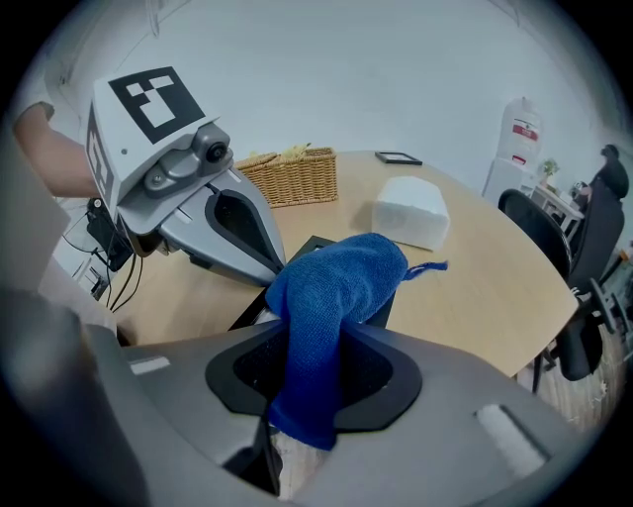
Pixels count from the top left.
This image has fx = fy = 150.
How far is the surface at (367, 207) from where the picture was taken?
Approximately 0.264m
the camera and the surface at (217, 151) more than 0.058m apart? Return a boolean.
True
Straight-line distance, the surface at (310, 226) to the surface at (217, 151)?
Approximately 0.169m
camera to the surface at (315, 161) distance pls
Approximately 0.248m
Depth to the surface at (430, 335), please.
Approximately 0.099m
